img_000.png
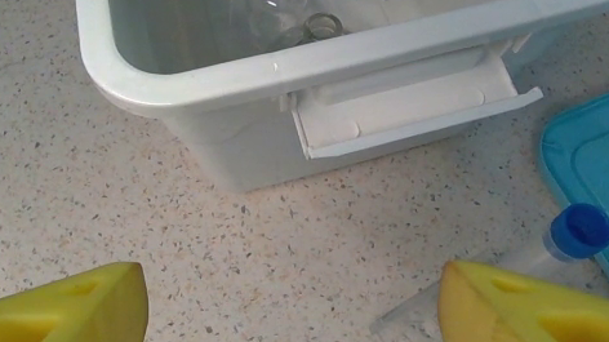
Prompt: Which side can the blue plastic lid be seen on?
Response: right

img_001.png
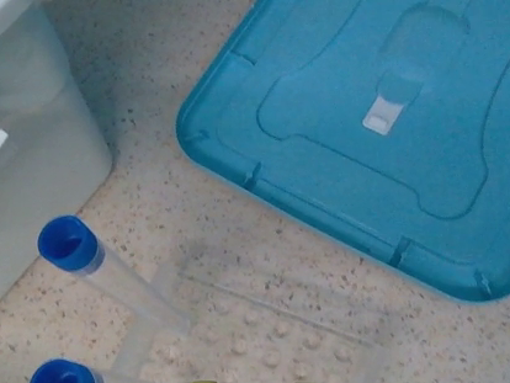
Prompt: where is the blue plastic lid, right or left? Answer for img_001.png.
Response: left

